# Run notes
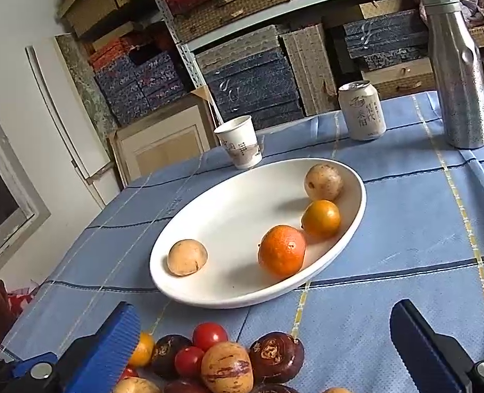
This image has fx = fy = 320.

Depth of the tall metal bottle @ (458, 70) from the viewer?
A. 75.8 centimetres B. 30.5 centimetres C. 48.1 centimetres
B
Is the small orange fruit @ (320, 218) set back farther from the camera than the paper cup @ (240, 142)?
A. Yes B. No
B
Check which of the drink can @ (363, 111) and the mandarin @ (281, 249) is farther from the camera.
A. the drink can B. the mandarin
A
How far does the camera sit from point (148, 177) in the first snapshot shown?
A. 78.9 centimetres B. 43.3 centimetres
A
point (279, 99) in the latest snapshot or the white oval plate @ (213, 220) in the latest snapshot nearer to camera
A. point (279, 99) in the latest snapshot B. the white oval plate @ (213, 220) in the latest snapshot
B
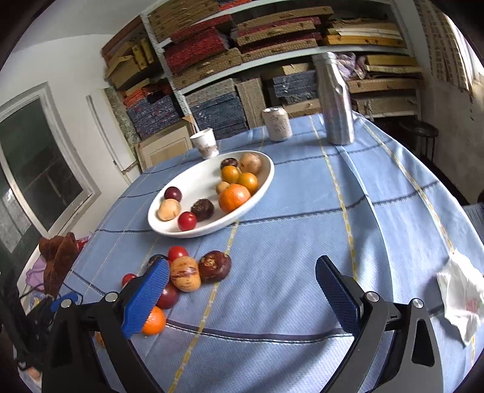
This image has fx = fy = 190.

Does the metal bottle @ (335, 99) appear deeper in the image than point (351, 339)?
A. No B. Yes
B
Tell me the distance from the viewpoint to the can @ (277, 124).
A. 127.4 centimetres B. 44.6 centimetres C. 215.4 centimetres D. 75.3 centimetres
B
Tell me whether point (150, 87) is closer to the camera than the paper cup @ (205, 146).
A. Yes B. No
B
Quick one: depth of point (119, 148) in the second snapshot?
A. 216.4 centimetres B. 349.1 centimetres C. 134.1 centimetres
C
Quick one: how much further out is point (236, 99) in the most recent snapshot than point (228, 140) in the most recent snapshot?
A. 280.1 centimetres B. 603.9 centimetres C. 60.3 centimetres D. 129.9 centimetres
C
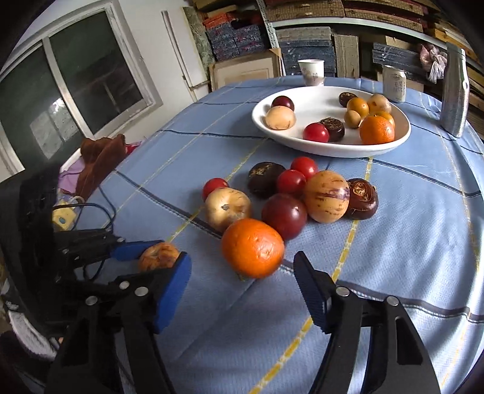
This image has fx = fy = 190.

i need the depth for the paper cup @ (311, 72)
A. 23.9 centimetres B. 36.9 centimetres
B
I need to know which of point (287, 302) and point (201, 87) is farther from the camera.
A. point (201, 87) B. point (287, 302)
A
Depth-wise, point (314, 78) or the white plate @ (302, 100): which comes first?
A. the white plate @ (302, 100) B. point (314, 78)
A
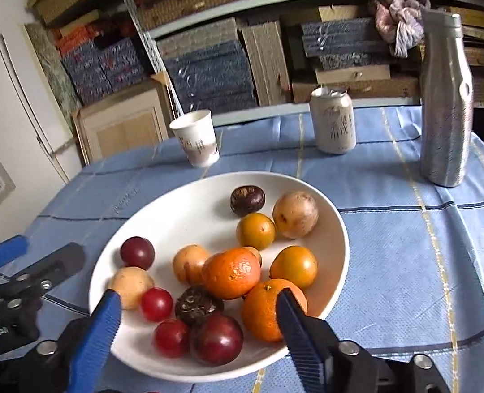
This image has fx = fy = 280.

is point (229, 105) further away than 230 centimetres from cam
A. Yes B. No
B
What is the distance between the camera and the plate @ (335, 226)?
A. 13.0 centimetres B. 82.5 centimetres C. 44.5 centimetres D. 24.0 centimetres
D
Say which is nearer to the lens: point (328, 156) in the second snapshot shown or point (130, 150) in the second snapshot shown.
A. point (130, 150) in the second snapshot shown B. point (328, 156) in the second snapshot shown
B
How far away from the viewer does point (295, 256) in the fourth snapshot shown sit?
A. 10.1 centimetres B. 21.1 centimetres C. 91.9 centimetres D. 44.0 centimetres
B
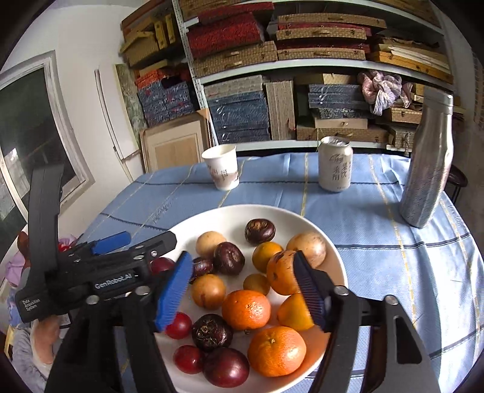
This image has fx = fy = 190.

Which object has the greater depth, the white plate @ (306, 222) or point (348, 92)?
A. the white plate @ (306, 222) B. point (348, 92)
B
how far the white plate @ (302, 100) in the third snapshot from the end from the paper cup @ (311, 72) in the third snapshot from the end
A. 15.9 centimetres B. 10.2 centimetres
A
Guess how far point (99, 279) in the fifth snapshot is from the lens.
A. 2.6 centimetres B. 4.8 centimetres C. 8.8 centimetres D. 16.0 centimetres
C
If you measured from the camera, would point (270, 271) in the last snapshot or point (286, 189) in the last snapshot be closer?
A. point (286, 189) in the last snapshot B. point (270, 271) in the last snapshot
B
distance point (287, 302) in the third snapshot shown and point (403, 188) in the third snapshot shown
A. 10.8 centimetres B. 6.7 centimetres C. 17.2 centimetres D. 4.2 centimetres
C
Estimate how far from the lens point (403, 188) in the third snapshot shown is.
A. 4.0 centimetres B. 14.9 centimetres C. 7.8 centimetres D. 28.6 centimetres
B
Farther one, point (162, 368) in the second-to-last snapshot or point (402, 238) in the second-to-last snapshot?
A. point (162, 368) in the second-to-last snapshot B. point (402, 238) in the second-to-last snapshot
B
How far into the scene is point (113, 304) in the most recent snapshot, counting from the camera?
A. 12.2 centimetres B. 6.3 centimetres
B
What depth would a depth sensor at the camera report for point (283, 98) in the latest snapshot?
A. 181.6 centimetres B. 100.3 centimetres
B
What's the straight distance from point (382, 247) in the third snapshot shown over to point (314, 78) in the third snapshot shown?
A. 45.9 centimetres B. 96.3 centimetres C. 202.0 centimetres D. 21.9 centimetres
A
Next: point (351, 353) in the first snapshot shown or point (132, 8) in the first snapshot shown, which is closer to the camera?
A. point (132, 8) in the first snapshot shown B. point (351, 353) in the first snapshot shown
B
